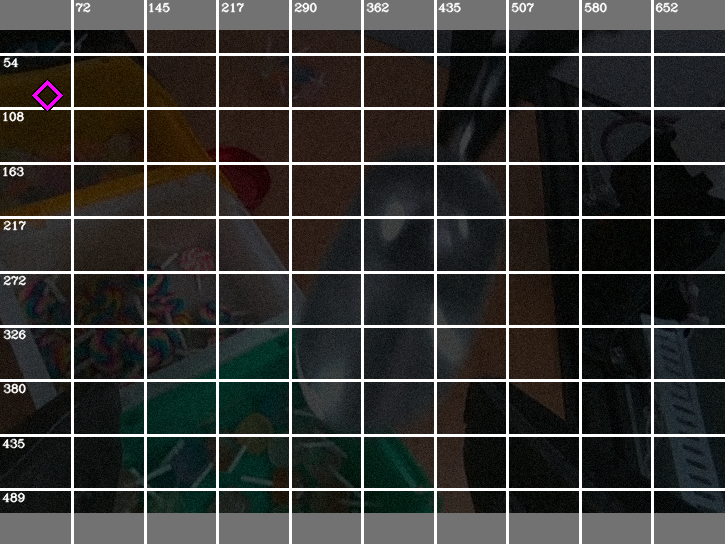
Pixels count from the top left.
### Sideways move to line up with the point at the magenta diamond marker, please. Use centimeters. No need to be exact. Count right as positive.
-17

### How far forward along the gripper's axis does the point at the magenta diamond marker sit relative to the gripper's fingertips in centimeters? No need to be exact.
32

